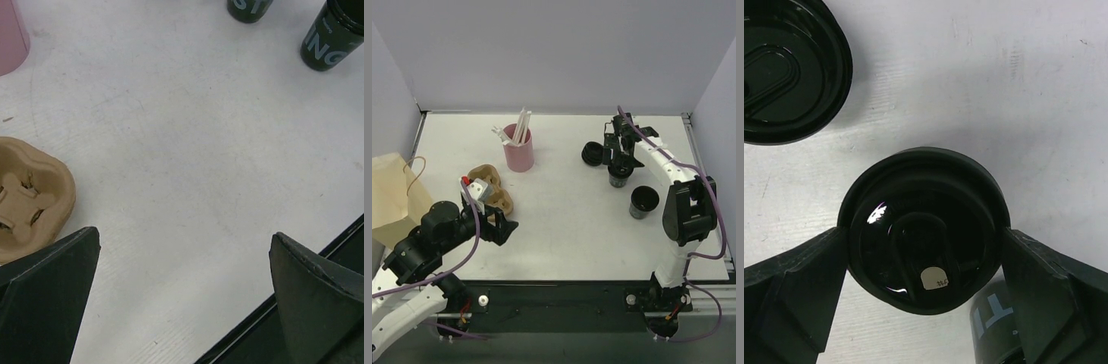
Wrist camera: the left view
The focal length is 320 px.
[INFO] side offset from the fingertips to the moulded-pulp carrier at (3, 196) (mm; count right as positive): -189
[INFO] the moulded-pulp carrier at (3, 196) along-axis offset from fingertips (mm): 122
